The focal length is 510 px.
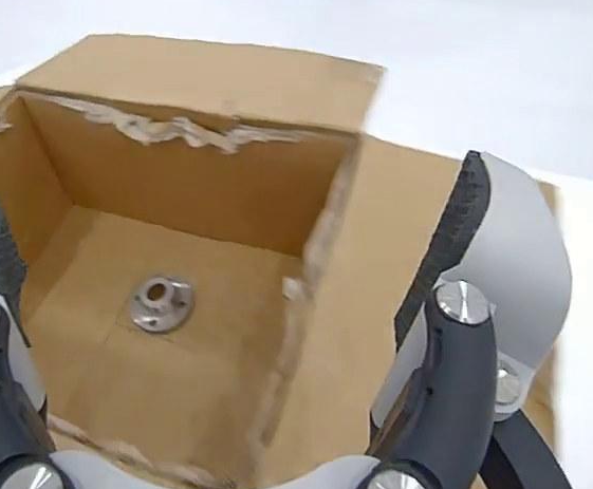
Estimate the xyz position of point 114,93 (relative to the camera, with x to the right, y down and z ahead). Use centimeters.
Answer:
(-15.2, -11.9, 38.6)

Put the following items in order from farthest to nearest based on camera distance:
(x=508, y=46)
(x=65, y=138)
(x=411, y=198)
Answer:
(x=508, y=46)
(x=65, y=138)
(x=411, y=198)

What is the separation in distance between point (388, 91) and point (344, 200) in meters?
1.404

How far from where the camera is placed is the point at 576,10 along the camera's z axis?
5.971 ft

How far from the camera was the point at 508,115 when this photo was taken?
1.521 meters

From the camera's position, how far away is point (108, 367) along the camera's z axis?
0.430 metres

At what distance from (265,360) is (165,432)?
92mm

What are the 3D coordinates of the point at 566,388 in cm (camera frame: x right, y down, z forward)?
(19.4, 10.5, 40.5)

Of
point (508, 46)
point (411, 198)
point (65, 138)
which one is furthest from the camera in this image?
point (508, 46)

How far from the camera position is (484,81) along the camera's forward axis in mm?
1616

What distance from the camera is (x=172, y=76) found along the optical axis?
39.9cm

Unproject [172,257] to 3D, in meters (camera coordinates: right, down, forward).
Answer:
(-0.124, 0.014, 0.484)

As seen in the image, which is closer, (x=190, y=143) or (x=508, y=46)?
(x=190, y=143)

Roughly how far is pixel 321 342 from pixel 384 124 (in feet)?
4.448

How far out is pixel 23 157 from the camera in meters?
0.428

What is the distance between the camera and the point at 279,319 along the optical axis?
44.5cm

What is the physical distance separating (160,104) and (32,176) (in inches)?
6.53

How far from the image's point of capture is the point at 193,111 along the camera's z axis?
369 millimetres

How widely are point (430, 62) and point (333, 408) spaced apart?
5.423 ft

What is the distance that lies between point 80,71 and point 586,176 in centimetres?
135.2

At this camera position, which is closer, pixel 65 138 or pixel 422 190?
pixel 422 190

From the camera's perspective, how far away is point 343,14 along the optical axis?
190.2 centimetres
